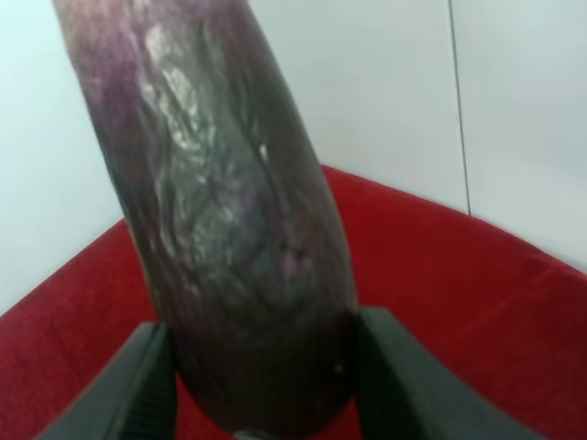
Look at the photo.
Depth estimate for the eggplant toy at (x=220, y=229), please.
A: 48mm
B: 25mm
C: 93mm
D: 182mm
C
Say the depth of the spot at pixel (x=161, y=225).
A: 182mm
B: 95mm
B
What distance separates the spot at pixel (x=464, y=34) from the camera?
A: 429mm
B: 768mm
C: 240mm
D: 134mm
A
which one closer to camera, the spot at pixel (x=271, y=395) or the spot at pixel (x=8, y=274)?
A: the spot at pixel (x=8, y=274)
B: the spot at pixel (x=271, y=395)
B
